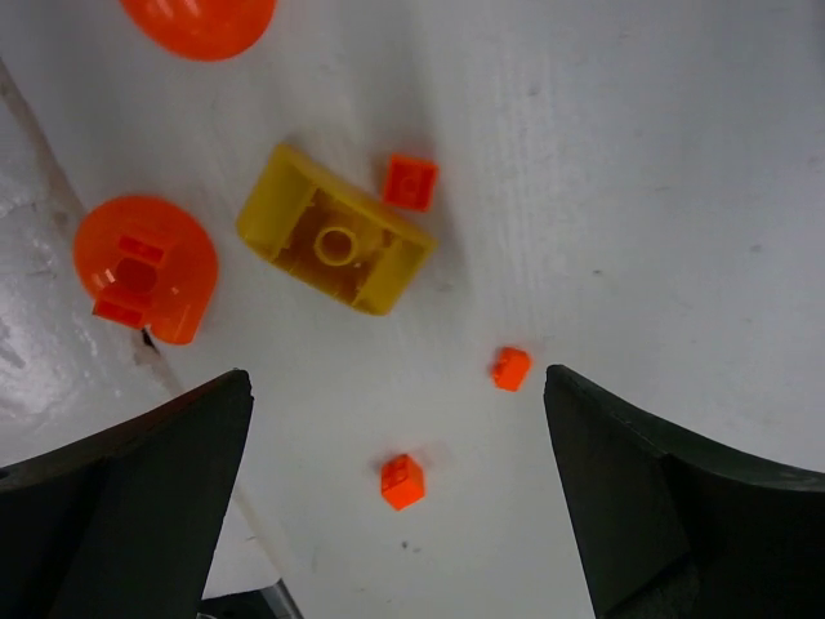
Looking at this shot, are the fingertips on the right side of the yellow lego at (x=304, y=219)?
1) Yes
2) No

1

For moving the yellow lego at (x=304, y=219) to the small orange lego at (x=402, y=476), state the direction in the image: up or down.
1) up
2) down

2

